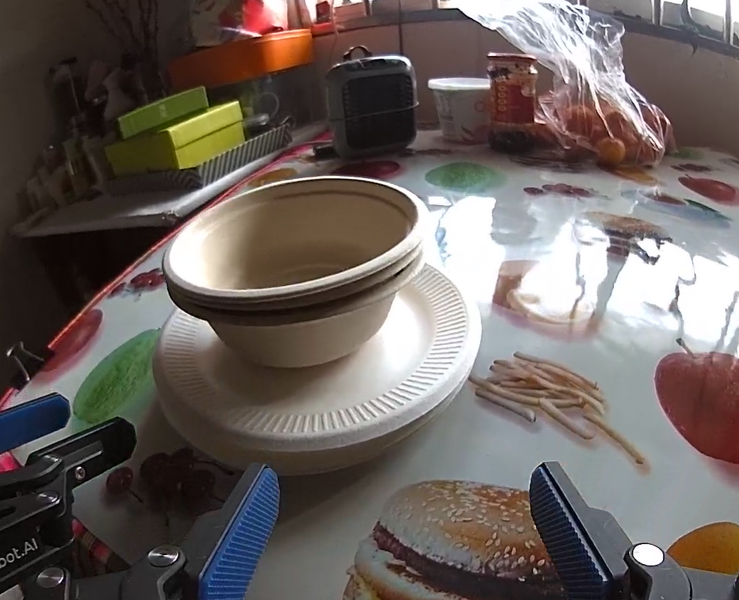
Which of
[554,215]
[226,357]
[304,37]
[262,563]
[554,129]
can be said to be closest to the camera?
[262,563]

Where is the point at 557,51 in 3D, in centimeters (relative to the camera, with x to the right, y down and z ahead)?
(24.6, -35.4, 47.5)

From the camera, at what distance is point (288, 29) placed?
2.526ft

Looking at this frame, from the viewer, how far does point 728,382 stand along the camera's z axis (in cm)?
17.0

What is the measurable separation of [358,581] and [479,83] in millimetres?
587

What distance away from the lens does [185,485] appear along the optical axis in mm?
176

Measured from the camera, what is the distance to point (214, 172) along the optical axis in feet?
1.985

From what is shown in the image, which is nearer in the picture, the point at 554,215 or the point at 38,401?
the point at 38,401

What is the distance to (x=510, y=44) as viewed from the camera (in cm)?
66.0

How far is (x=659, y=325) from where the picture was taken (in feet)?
0.710

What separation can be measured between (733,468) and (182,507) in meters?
0.258

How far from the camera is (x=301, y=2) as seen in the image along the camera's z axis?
76.2 centimetres

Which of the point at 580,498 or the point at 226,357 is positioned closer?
the point at 580,498

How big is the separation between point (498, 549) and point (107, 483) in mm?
196

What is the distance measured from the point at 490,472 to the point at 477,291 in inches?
5.20

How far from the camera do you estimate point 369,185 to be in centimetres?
24.1

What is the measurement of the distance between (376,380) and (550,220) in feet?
0.775

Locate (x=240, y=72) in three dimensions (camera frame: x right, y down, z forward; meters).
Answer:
(-0.243, -0.430, 0.691)

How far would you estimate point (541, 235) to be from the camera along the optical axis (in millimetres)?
317

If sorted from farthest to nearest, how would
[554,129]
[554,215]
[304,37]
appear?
[304,37] > [554,129] > [554,215]

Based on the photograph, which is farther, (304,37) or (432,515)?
(304,37)

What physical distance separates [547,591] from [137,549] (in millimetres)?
174

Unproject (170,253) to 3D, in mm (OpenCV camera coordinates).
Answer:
(-97, -25, 193)
